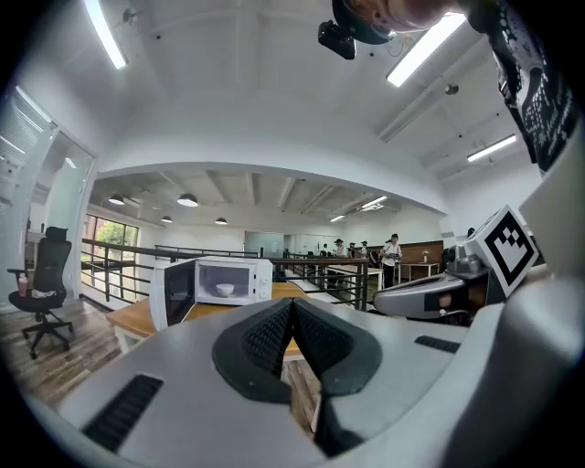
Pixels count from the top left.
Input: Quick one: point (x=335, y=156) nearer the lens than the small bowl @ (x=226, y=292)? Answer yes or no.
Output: No.
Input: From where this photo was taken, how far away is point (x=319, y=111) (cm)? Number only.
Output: 196.2
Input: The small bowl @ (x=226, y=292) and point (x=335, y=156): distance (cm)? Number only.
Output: 220.3
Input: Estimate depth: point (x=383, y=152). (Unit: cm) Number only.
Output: 222.7
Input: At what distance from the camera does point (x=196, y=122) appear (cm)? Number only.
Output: 150.6
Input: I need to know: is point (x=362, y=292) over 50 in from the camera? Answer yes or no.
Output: Yes.
